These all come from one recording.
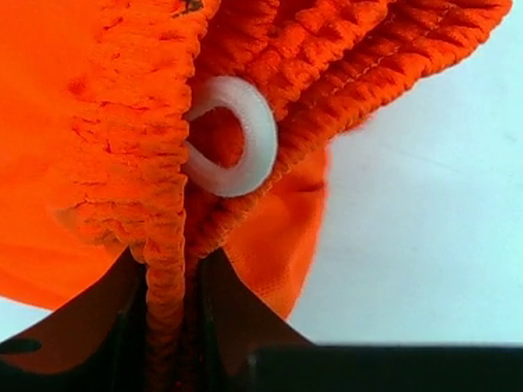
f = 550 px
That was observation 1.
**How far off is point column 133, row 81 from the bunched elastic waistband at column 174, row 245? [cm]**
3.2cm

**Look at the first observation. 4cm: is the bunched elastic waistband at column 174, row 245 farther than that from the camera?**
yes

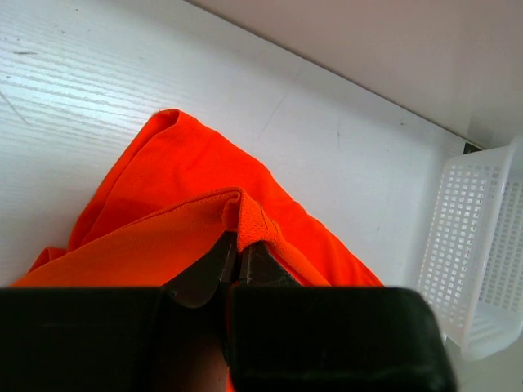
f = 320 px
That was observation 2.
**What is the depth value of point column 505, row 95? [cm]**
31.6cm

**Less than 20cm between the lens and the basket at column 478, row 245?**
no

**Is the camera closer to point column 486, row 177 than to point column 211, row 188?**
no

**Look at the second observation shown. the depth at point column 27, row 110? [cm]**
22.4cm

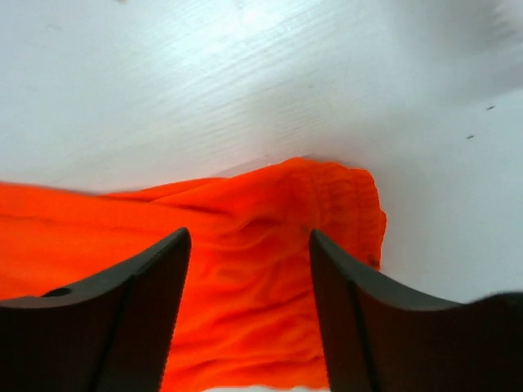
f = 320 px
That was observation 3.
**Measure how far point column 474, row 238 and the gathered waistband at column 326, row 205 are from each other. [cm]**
12.4cm

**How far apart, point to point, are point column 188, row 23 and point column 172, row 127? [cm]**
7.2cm

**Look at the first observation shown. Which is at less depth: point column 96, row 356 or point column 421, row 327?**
point column 96, row 356

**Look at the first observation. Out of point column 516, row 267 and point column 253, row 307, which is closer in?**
point column 253, row 307

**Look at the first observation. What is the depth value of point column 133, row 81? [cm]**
9.9cm

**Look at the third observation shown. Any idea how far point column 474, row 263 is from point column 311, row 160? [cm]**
15.7cm

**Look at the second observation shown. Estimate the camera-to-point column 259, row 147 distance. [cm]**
33.4cm

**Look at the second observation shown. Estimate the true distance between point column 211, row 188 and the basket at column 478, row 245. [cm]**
41.2cm

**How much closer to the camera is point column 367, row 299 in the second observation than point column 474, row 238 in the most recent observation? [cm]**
21.3cm

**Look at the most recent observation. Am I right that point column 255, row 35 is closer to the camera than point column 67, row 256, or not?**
yes

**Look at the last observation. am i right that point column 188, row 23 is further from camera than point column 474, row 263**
no

